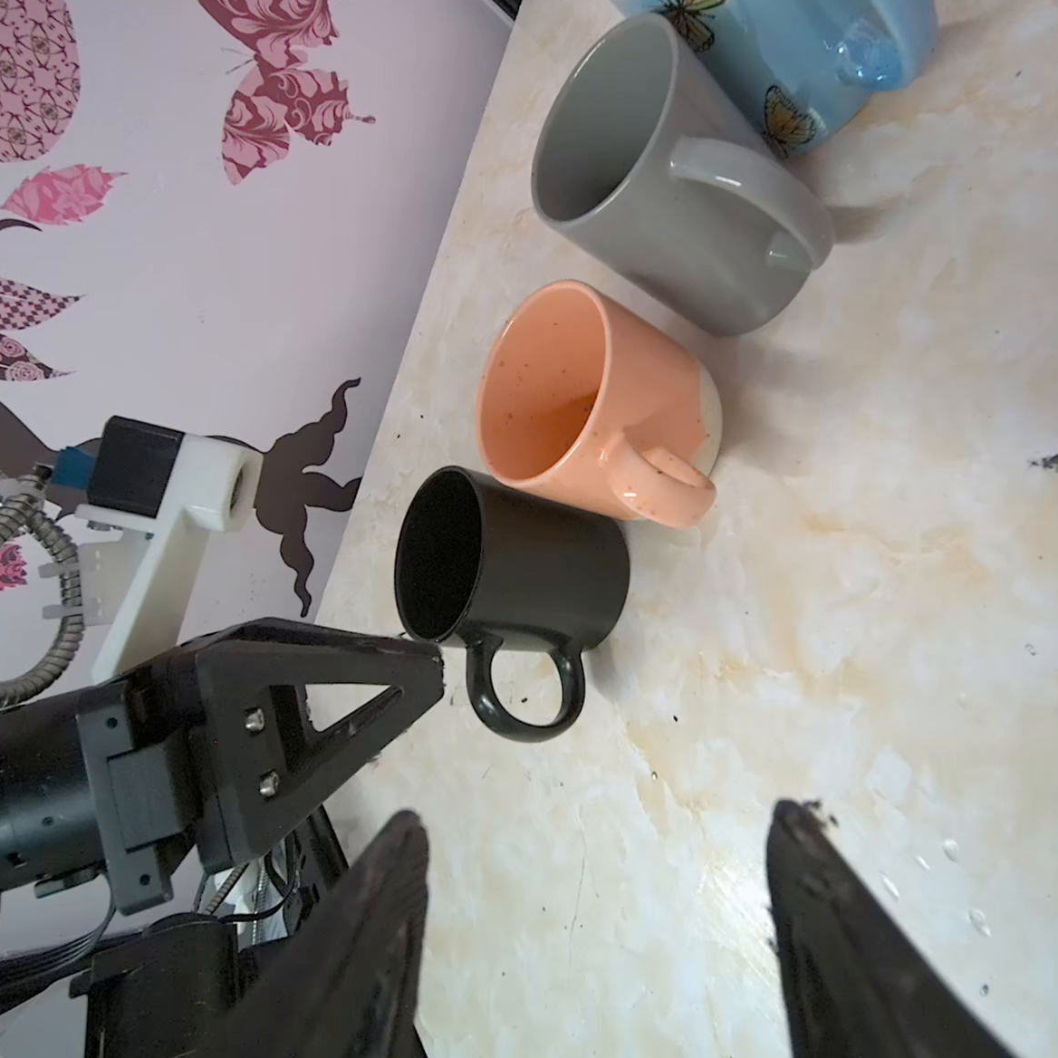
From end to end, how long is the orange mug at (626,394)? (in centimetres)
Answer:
11.7 cm
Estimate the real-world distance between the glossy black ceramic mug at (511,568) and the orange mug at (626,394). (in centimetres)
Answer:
9.3 cm
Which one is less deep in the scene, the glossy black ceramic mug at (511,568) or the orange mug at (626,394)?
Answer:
The orange mug
